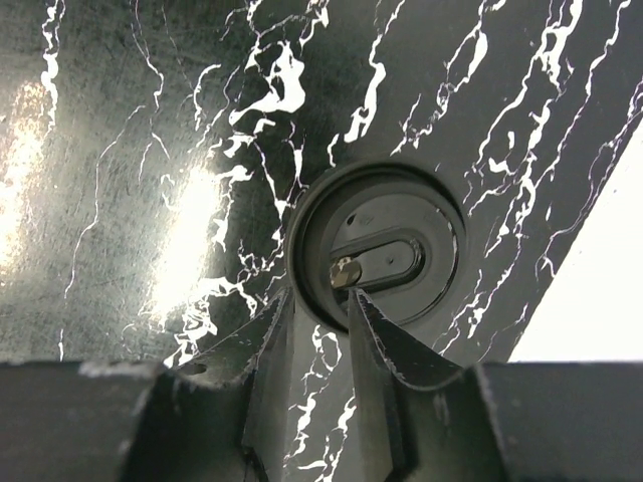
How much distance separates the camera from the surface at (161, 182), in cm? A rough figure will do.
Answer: 24
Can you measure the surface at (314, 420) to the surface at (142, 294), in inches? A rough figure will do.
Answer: 7
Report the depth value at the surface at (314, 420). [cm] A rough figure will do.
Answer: 32
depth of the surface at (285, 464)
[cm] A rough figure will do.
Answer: 32
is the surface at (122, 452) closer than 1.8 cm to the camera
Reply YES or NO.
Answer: NO
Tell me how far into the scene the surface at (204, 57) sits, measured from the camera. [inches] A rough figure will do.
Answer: 9
